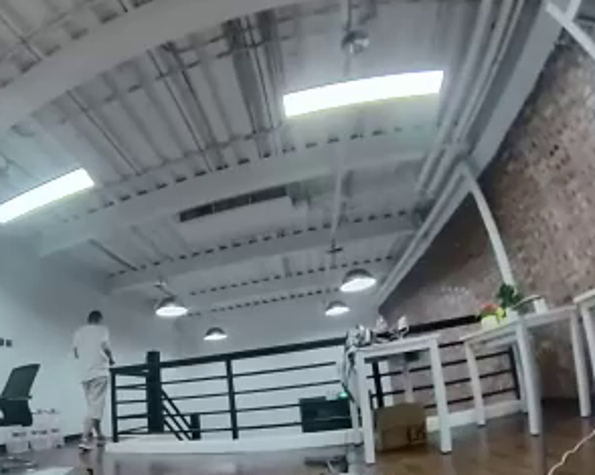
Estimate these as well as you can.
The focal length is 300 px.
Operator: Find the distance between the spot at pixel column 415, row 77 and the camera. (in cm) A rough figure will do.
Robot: 219 centimetres
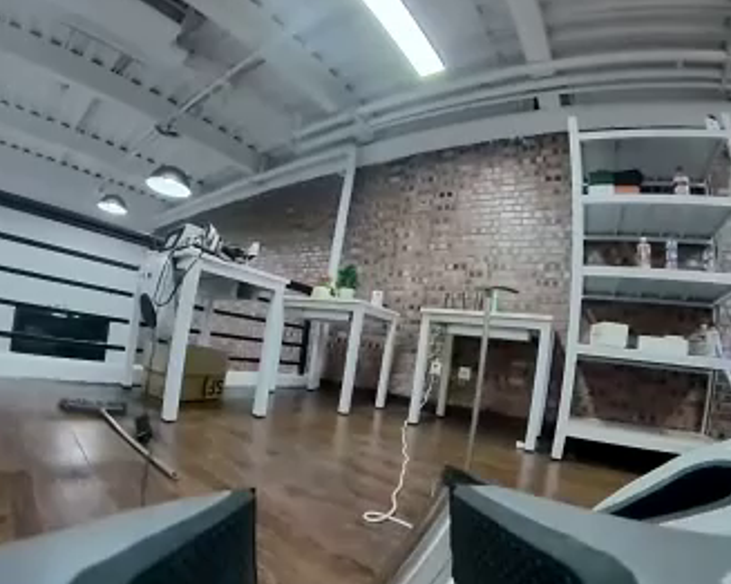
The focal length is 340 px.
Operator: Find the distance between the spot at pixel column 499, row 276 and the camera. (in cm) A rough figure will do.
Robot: 252 centimetres
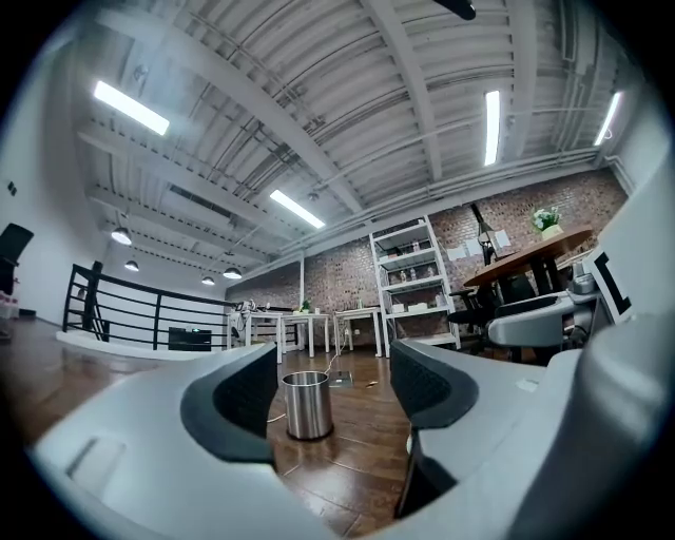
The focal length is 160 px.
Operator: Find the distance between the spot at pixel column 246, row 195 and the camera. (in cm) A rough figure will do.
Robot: 280 centimetres
